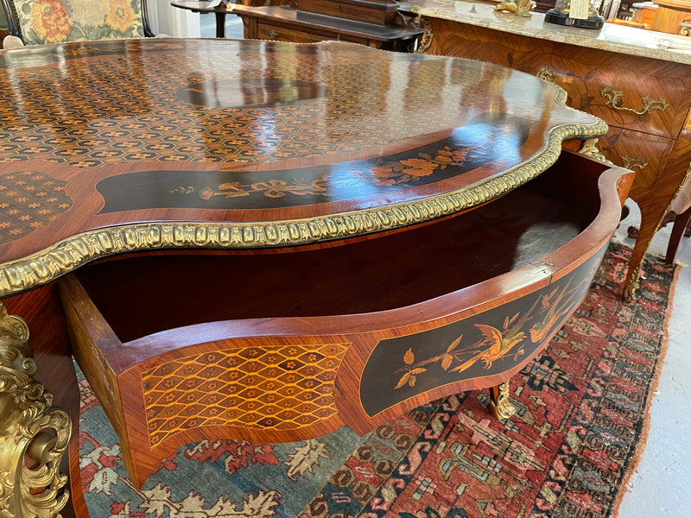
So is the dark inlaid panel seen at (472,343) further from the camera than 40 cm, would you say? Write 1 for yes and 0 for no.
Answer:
1
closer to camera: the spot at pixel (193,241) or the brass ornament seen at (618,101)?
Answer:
spot at pixel (193,241)
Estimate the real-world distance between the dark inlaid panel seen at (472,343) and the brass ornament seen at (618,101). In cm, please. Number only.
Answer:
94.7
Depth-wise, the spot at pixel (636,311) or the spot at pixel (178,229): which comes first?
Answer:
spot at pixel (178,229)
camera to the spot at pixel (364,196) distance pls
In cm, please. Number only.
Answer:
81.2
